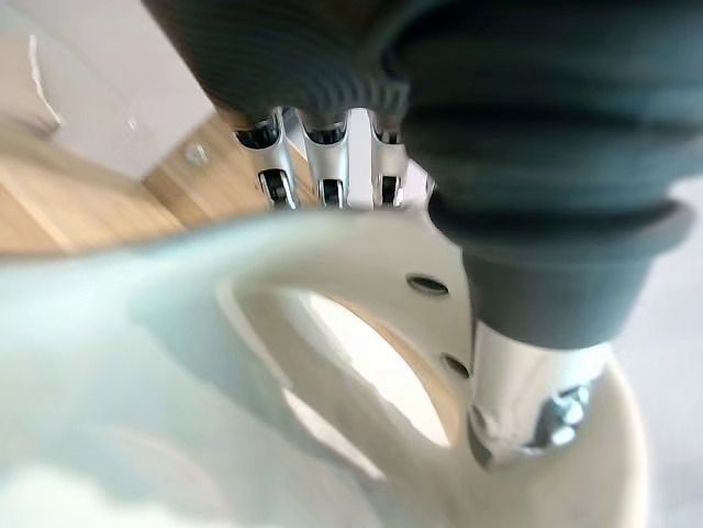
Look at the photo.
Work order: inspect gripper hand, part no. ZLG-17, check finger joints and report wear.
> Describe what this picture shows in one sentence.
A close-up, slightly blurred view shows a robot hand with dark ribbed coverings and silver finger parts at a smooth pale object with an oval opening, with wood-toned and pale surfaces behind.
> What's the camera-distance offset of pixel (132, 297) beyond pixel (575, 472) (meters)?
0.034 m.
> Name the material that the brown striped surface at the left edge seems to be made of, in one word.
Wood
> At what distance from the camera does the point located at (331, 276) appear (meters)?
0.124 m.
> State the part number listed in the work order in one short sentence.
The part number is ZLG-17.
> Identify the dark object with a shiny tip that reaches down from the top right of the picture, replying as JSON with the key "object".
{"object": "robot finger or thumb"}
